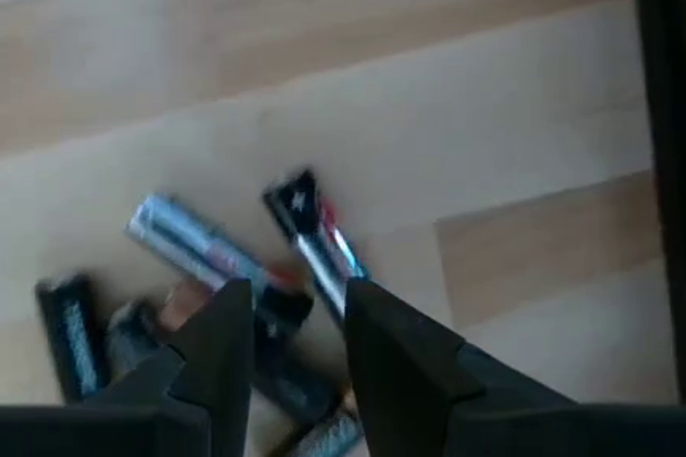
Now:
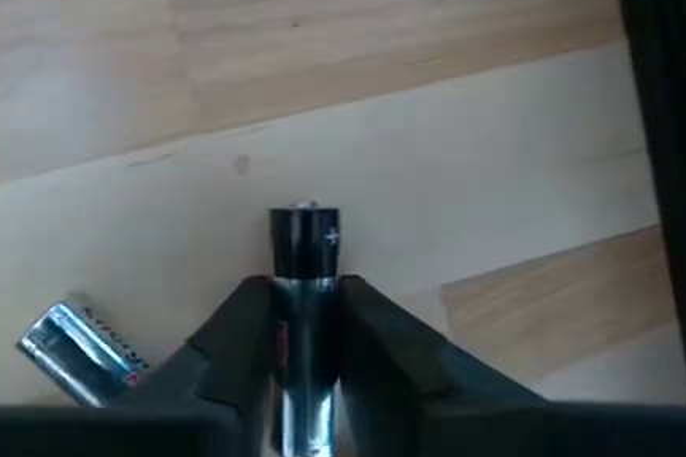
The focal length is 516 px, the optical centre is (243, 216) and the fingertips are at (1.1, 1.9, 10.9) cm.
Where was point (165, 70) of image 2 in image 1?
[203, 39]
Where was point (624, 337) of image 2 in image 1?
[611, 269]
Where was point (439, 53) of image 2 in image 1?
[445, 15]
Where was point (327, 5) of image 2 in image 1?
out of view
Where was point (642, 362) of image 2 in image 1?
[626, 291]
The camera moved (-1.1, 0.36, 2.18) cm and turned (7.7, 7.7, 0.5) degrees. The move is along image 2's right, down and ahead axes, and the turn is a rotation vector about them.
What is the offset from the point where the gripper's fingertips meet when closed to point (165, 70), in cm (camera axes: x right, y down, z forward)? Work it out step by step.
Match in image 1: (203, 39)
Lens distortion: small
Without the rotation = (203, 39) rotated by (-7.7, -7.7, -0.5) degrees = (133, 112)
Shift in y = 112 − 70 = 42 px
Pixels from centre = 112 − 216 = -104 px
Depth = (focal length × move down − pixels from centre × move ahead) ÷ shift = (516 × 0.36 − (-104) × 2.18) ÷ 42 = (185.76 − (-226.72)) ÷ 42 = 412.48 ÷ 42 = 9.8 cm
Right of the camera = (x − centre x) × depth ÷ focal length = (165 − 243) × 9.8 ÷ 516 = -1.5 cm
Down from the camera = (y − centre y) × depth ÷ focal length = (70 − 216) × 9.8 ÷ 516 = -2.8 cm
From the fingertips = (right, down, depth) − fingertips = (-1.5, -2.8, 9.8) − (1.1, 1.9, 10.9) = (-2.6, -4.7, -1.1) cm
Between the fingers? no
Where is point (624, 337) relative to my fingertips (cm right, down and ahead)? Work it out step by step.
Match in image 1: (611, 269)
Lens distortion: small
Without the rotation = (611, 269) rotated by (-7.7, -7.7, -0.5) degrees = (522, 331)
Shift in x = 522 − 624 = -102 px
Pixels from centre = 522 − 243 = 279 px
Depth = (focal length × move right − pixels from centre × move ahead) ÷ shift = (516 × (-1.1) − 279 × 2.18) ÷ (-102) = (-567.6 − 608.22) ÷ (-102) = -1175.82 ÷ (-102) = 11.5 cm
Right of the camera ≈ 8.6 cm
Down from the camera ≈ 2.8 cm
From the fingertips = (right, down, depth) − fingertips = (8.6, 2.8, 11.5) − (1.1, 1.9, 10.9) = (7.5, 0.9, 0.6) cm
Between the fingers? no
